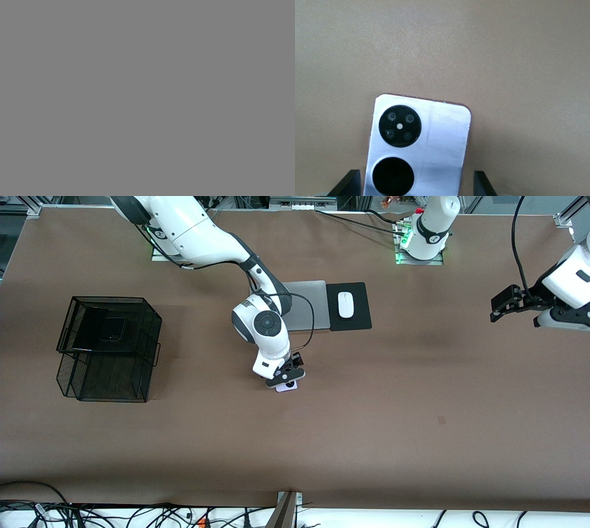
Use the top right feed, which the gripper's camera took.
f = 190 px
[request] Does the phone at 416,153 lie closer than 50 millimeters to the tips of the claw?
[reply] Yes.
